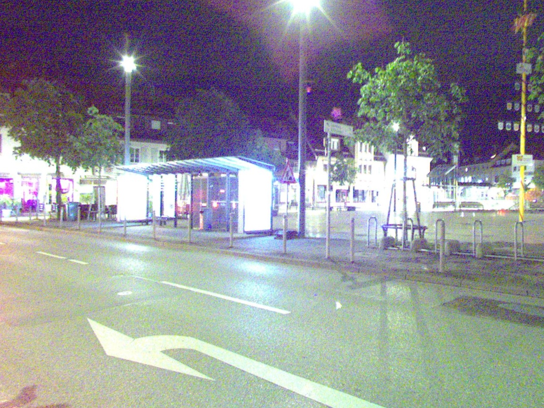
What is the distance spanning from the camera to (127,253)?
11.7 m

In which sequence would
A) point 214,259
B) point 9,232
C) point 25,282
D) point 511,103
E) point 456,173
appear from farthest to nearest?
1. point 456,173
2. point 511,103
3. point 9,232
4. point 214,259
5. point 25,282

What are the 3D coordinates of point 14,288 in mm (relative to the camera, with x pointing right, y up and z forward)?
(-4081, -1301, 7444)

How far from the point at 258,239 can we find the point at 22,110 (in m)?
20.3

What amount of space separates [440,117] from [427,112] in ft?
2.98

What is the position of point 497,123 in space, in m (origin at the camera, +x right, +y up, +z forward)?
(11.62, 3.99, 21.67)

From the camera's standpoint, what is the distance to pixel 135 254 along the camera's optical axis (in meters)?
11.6

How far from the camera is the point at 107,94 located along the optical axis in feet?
143

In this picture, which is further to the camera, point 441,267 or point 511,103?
point 511,103

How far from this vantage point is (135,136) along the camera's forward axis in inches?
1622

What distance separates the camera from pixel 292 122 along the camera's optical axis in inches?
2237

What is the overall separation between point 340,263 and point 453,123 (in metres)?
4.76

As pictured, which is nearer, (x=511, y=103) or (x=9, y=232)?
(x=9, y=232)

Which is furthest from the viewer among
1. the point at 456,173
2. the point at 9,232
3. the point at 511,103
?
the point at 456,173

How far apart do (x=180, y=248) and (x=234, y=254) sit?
2.31 meters

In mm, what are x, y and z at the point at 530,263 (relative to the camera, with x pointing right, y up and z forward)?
(5167, -1160, 8433)

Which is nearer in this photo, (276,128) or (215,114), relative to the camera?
(215,114)

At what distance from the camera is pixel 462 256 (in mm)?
9473

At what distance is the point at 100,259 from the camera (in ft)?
35.0

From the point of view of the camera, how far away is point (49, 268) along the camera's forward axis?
950 centimetres

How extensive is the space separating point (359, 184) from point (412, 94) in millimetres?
44842

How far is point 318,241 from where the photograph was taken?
1321 centimetres

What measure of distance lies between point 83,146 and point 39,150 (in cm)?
327
